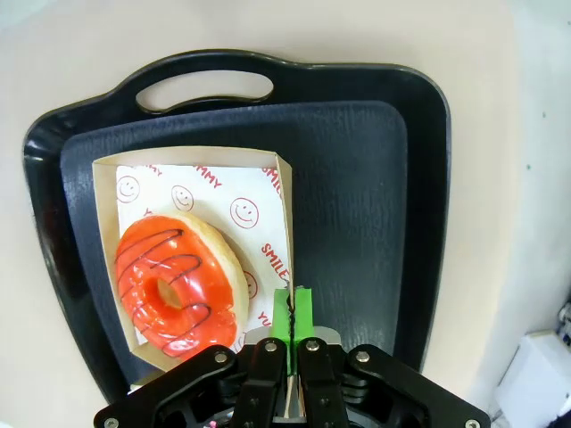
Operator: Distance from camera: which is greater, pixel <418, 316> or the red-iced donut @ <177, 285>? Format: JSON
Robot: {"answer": "pixel <418, 316>"}
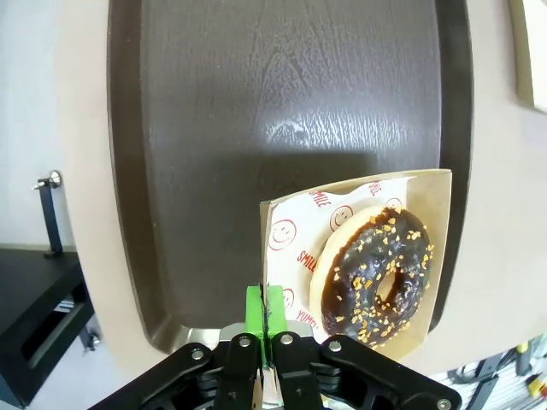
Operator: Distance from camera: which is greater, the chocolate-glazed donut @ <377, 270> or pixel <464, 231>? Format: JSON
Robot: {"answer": "pixel <464, 231>"}
